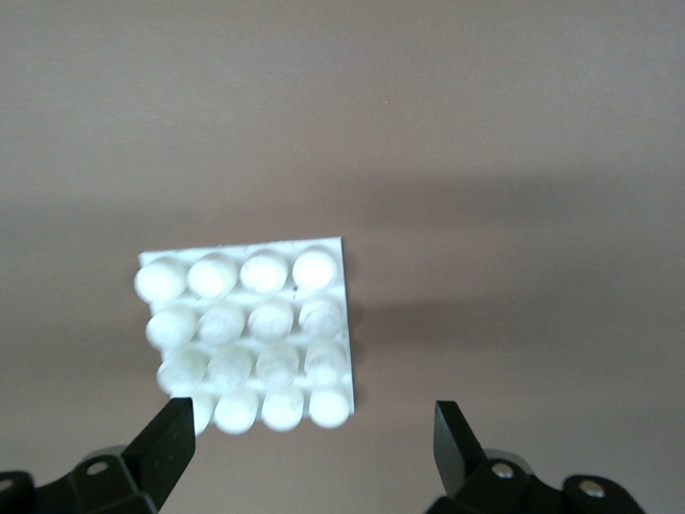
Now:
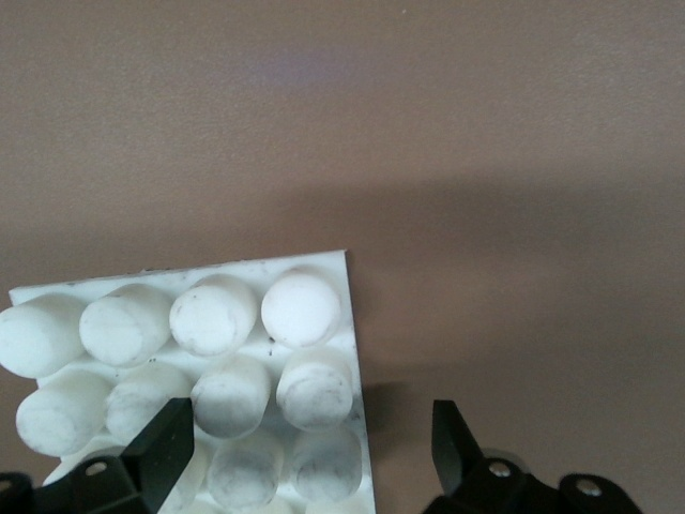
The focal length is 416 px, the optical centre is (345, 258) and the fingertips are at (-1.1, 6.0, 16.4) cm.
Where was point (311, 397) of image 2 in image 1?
[319, 321]
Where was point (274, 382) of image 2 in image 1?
[297, 312]
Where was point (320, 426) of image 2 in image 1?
[323, 338]
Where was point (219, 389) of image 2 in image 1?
[267, 314]
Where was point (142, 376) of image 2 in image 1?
[221, 307]
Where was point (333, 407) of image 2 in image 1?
[330, 327]
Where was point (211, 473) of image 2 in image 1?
[258, 363]
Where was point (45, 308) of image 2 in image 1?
[166, 265]
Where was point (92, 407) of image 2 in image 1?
[190, 324]
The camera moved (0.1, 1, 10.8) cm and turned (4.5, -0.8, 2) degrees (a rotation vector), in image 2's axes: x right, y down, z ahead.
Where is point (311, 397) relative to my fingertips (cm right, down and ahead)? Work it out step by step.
In image 1: (319, 321)
Lens distortion: too large to triangulate
Depth ≈ 14.5 cm
Right of the camera = (x - centre x) · depth / focal length = (311 - 345) · 14.5 / 416 = -1.2 cm
Down from the camera = (y - centre y) · depth / focal length = (397 - 258) · 14.5 / 416 = 4.8 cm
Offset = (right, down, depth) - fingertips = (-1.2, 4.8, 14.5) - (-1.1, 6.0, 16.4) = (-0.1, -1.2, -1.9) cm
Would the fingertips close on that exact spot? maybe
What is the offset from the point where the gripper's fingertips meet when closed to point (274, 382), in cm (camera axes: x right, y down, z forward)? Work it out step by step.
In image 1: (297, 312)
Lens distortion: small
With the camera's turn undone = (297, 312) rotated by (-4.5, 0.8, -2) degrees = (305, 347)
Disparity in y = 347 - 382 = -35 px
Pixels from centre = 347 - 258 = 89 px
Depth = (focal length · move down - pixels from centre · move ahead) / disparity = (416 · 1 - 89 · 10.8) / (-35) = (416 - 961.2) / (-35) = -545.2 / (-35) = 15.6 cm
Right of the camera = (x - centre x) · depth / focal length = (274 - 345) · 15.6 / 416 = -2.7 cm
Down from the camera = (y - centre y) · depth / focal length = (382 - 258) · 15.6 / 416 = 4.6 cm
Offset = (right, down, depth) - fingertips = (-2.7, 4.6, 15.6) - (-1.1, 6.0, 16.4) = (-1.6, -1.4, -0.8) cm
Would the fingertips close on that exact spot? maybe
